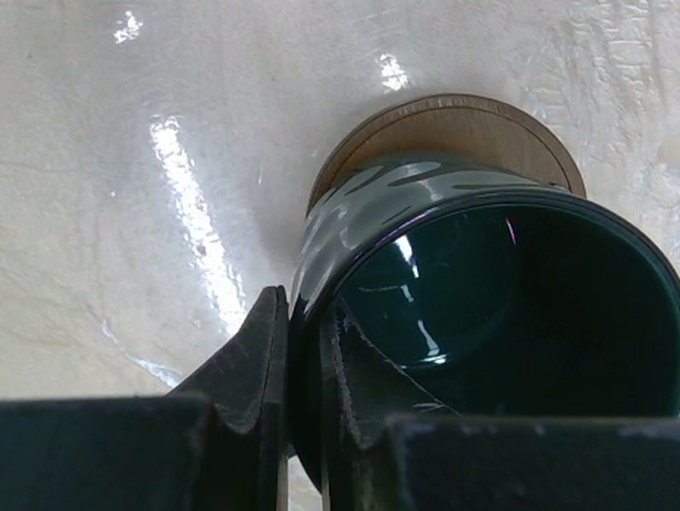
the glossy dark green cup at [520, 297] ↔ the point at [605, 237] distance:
7.9 cm
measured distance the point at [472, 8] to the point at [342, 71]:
5.2 cm
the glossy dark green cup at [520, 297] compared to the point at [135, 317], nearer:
The glossy dark green cup at [520, 297]
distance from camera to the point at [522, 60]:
21.5 cm
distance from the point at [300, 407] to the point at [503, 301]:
11.4 cm
